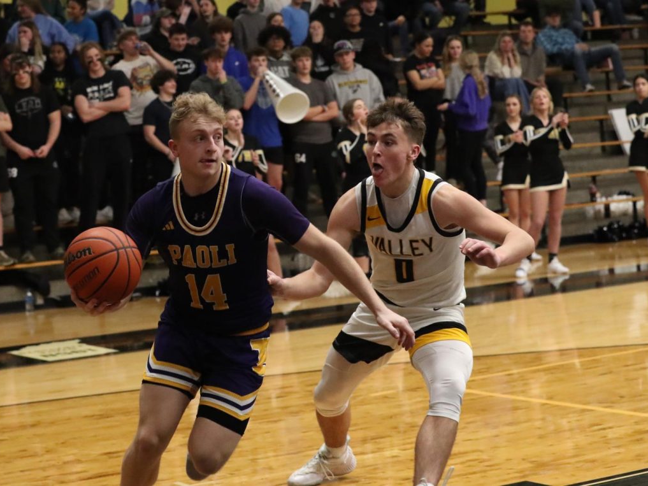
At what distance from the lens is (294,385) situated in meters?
7.36

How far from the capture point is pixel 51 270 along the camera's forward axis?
11.6 metres

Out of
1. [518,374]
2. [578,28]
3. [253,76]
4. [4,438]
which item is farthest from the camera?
[578,28]

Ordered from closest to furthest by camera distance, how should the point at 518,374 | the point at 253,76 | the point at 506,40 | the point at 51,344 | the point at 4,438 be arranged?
the point at 4,438, the point at 518,374, the point at 51,344, the point at 253,76, the point at 506,40

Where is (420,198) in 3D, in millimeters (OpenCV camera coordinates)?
(437, -201, 4881)

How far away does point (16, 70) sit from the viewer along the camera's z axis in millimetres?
10805

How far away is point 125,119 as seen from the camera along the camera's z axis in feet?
37.0

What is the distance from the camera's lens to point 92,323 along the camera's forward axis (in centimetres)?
1039

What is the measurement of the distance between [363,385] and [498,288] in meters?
4.38

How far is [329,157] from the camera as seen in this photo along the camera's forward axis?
12379 millimetres

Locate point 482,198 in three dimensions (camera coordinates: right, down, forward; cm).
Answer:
(198, -56, 1360)

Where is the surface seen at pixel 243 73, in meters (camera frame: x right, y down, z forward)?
(-0.92, -1.92, 12.23)

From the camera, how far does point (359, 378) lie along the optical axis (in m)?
5.05

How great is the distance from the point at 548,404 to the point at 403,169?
234cm

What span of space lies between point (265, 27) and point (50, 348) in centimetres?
517

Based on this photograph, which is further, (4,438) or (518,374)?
(518,374)

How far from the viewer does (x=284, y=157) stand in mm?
12845

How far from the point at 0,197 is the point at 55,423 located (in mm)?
4940

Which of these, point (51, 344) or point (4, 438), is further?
point (51, 344)

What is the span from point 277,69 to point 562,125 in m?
3.28

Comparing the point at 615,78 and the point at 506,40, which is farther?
the point at 615,78

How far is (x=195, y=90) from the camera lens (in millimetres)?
11115

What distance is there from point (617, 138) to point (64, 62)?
9202mm
